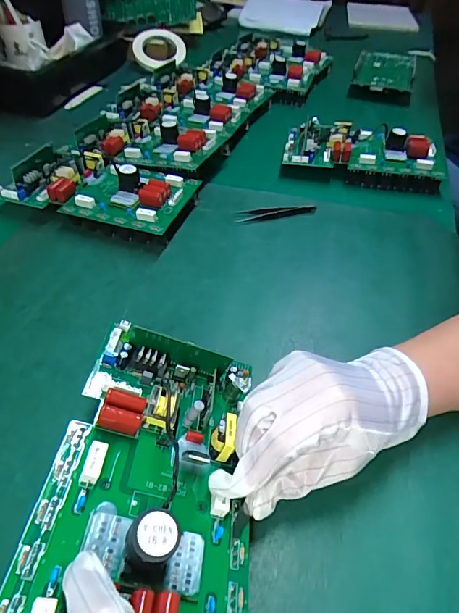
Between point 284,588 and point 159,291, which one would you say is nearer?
point 284,588

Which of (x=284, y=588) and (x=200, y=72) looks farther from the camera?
(x=200, y=72)

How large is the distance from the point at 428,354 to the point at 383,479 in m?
0.100

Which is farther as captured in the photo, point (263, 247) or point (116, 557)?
point (263, 247)

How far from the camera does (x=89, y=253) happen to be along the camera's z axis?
47.3 centimetres

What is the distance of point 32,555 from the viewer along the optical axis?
0.672 feet

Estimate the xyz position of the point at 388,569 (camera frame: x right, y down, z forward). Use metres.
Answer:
(0.103, 0.169, 0.263)

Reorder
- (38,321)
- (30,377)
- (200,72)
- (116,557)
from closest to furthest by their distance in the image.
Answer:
1. (116,557)
2. (30,377)
3. (38,321)
4. (200,72)

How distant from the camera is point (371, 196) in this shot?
1.919ft

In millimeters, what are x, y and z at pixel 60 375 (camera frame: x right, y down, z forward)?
(-147, 60, 356)

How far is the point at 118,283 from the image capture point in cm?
44.3

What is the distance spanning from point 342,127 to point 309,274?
29.6 centimetres

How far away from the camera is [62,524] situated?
0.219 meters

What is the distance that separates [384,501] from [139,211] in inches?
14.54

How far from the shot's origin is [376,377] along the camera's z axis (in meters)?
0.279

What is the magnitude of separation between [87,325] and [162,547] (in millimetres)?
246

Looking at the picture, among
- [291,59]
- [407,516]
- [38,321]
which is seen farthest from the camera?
[291,59]

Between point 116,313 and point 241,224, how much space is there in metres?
0.200

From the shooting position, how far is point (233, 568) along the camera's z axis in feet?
0.773

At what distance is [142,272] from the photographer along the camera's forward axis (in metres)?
0.455

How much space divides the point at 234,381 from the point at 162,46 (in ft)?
2.766

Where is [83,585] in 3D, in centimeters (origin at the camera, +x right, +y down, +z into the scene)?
(-6.4, 12.3, 18.0)

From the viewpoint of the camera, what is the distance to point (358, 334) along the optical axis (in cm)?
41.4
